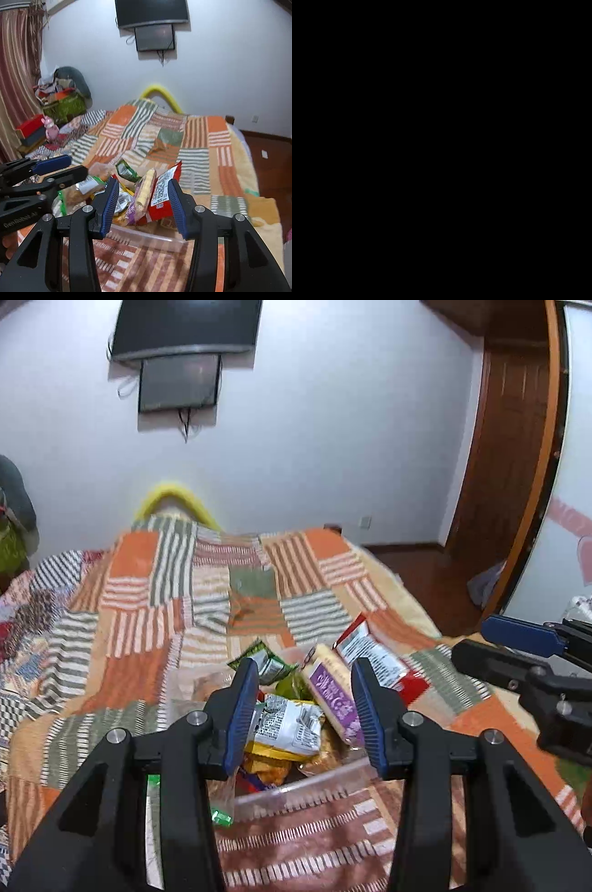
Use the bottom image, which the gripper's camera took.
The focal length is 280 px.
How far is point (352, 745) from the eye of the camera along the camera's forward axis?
0.21m

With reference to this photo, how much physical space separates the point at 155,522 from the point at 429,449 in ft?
6.21

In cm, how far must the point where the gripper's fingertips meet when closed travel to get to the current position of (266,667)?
14.8

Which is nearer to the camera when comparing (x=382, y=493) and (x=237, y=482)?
(x=237, y=482)

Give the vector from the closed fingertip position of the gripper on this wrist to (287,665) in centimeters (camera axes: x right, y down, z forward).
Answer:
(-1.4, 3.8, 16.0)

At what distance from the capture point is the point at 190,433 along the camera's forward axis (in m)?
1.18

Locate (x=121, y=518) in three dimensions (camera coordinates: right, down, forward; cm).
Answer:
(-96.2, -42.0, 128.2)

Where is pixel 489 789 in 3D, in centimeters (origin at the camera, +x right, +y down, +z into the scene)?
(4.7, 4.8, 4.4)

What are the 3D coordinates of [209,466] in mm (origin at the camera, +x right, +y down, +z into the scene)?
(-463, -682, 1328)

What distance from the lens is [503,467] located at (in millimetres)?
1450

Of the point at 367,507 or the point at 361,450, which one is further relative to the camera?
the point at 367,507

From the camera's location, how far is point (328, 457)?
59.76 inches

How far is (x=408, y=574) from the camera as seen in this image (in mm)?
1842

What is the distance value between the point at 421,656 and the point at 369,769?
8.49 inches

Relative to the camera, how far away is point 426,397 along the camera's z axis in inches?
56.12

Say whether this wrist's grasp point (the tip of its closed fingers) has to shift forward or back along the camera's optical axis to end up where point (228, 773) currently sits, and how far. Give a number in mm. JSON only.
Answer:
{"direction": "back", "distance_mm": 61}

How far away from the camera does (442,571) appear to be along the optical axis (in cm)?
194.1

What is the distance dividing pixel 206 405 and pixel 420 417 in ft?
4.58

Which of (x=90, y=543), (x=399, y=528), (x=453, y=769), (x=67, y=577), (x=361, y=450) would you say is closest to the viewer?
(x=453, y=769)

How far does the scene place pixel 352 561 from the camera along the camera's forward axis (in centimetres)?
68.9

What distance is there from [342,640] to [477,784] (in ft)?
0.80

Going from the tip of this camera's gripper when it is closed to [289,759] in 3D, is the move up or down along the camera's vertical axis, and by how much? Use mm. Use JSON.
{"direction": "down", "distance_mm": 99}

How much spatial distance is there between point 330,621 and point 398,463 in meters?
1.62

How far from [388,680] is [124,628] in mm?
505

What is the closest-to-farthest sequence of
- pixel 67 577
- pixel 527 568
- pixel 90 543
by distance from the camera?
pixel 67 577, pixel 527 568, pixel 90 543

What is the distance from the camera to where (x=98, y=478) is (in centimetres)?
110.4

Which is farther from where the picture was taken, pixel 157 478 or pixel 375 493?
pixel 375 493
